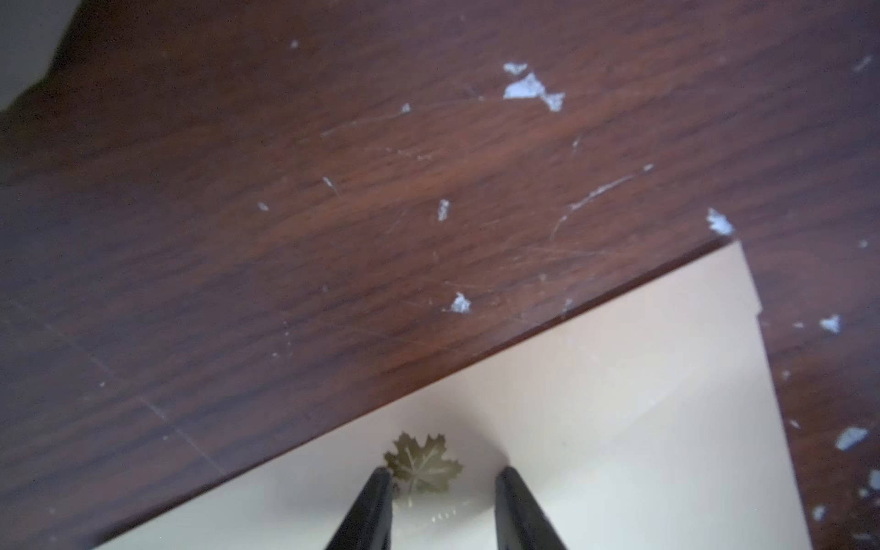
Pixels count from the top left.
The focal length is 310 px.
Question: How far do the arm's fingertips sit from the envelope near (628, 407)?
(A) 30 mm
(B) 15 mm
(C) 58 mm
Answer: C

Question: What distance is the small gold maple-leaf emblem near (423, 472) from the camera at?
(A) 45 mm
(B) 92 mm
Answer: B

Question: What is the lateral distance, with direction, from the gripper tips to the small gold maple-leaf emblem near (423, 472)?
Answer: left 5 mm

